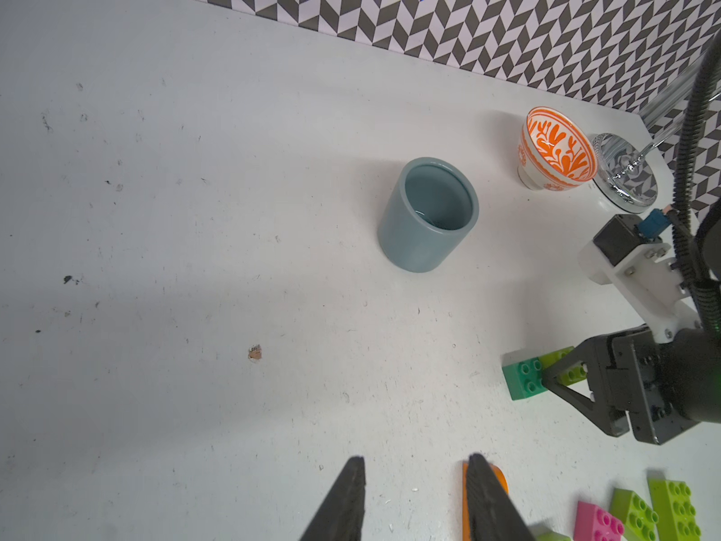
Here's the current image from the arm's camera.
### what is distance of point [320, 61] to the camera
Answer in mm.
414 millimetres from the camera.

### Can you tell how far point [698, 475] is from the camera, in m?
Somewhere near 0.282 metres.

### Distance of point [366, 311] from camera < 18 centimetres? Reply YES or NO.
NO

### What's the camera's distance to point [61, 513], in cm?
Roughly 18.9 centimetres from the viewpoint.

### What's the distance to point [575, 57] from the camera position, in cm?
I'd say 51.4 centimetres.

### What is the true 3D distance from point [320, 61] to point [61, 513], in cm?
It comes to 45.6 centimetres.

